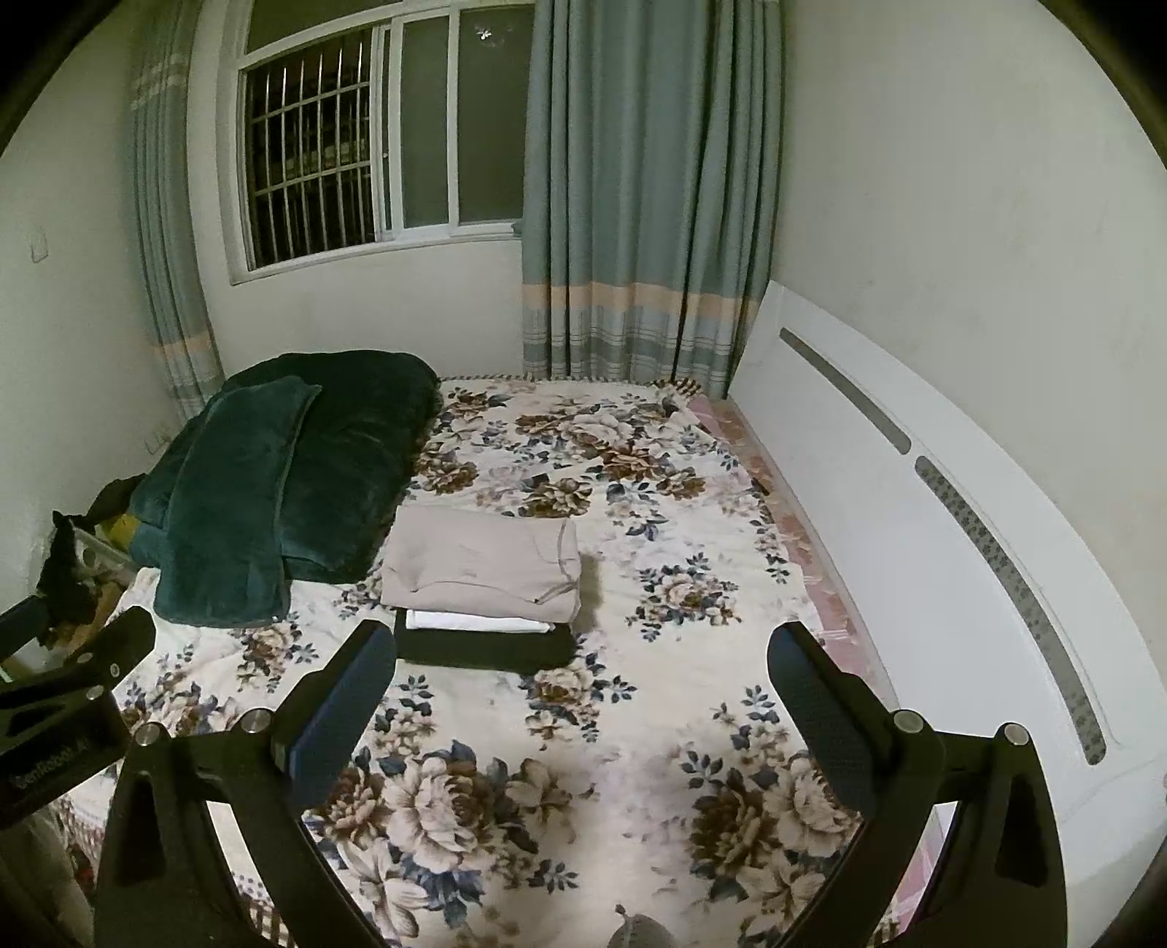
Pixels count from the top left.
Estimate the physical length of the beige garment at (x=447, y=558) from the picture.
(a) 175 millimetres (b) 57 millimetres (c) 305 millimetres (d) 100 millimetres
(c)
